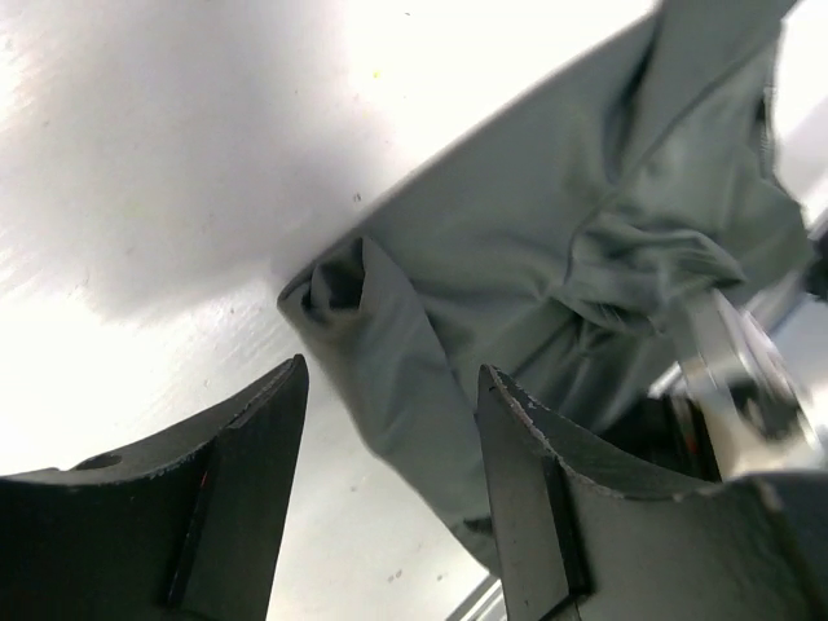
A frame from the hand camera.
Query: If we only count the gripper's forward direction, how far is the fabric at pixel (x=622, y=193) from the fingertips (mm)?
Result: 127 millimetres
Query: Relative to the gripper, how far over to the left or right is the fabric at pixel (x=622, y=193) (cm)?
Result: right by 11.0 centimetres
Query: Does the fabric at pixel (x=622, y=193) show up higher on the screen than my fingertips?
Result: yes
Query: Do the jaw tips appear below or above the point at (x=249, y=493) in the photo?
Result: above
